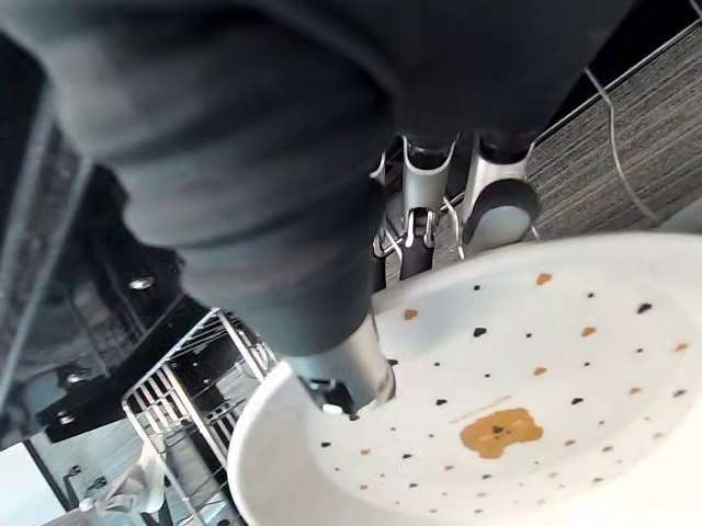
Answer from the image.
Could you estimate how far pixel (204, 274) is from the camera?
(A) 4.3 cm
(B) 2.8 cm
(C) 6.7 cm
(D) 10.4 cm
C

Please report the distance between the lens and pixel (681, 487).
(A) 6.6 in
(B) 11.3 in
A

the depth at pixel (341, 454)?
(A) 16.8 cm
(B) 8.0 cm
A

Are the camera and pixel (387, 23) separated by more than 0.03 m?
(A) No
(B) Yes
B

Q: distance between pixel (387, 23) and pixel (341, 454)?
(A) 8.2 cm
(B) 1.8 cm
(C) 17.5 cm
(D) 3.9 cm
C

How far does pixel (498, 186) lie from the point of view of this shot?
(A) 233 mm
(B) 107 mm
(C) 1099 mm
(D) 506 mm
B

